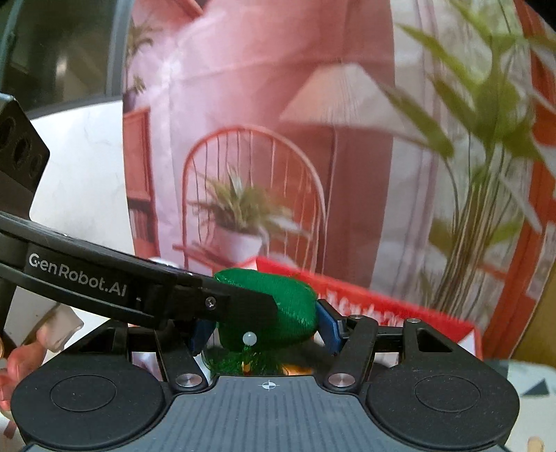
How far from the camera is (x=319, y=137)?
47.1 centimetres

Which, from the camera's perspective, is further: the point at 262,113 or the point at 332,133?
the point at 262,113

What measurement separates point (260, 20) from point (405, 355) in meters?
0.648

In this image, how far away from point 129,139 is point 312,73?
2.241 feet

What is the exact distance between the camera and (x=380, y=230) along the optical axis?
0.469m

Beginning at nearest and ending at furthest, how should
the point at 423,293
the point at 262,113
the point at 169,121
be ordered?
the point at 423,293 → the point at 262,113 → the point at 169,121

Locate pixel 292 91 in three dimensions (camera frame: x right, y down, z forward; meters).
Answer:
(0.052, -0.308, 0.461)

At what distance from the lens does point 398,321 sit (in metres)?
0.268

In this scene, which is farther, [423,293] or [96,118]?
[96,118]

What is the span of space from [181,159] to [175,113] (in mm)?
139

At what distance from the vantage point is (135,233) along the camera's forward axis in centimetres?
92.9

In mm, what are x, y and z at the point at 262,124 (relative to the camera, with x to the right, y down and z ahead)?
(-10, -256, 522)

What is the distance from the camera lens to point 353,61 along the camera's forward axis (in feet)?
1.238

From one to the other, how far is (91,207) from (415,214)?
120.6cm

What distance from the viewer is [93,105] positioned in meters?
0.848

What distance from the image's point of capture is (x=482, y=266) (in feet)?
1.202

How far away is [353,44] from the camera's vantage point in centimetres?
36.2

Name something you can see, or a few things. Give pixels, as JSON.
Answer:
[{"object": "white bead", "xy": [249, 337]}]
